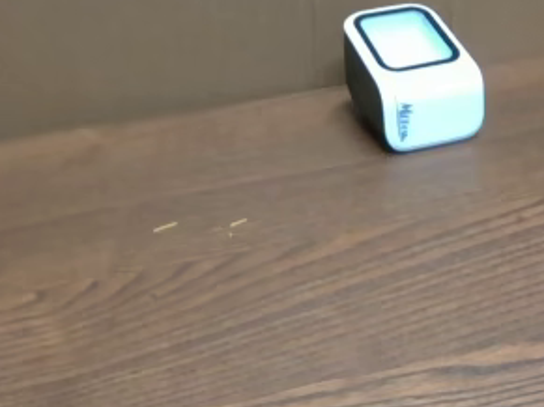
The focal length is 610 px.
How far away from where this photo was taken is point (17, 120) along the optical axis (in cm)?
59.8

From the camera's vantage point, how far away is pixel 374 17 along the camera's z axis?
0.530 m

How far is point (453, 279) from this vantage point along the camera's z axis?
1.211 feet

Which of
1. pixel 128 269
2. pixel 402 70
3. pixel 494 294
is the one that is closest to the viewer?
pixel 494 294

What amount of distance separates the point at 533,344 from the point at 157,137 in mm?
374

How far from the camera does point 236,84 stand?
24.36 inches

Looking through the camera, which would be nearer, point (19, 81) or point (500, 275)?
point (500, 275)

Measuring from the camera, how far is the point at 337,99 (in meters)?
0.604

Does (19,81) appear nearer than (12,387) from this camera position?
No

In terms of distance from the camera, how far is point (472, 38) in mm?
637

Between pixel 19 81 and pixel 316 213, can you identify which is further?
pixel 19 81

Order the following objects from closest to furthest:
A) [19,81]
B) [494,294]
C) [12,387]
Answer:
[12,387] < [494,294] < [19,81]

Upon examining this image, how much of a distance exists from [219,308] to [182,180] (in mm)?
160

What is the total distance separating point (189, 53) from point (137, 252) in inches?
9.95

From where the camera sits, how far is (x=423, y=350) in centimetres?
32.5

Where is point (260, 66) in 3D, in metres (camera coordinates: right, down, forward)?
(-0.012, -0.140, 0.612)

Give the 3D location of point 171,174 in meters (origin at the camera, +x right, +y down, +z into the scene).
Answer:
(-0.085, -0.025, 0.508)

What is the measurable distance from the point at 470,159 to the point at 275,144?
0.536 feet

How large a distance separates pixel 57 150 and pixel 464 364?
1.353ft

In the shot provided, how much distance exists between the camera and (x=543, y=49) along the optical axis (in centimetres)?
65.8

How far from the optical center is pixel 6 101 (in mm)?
587

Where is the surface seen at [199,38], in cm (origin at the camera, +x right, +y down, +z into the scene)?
(-7.2, -16.3, 58.7)

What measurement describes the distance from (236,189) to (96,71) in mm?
216
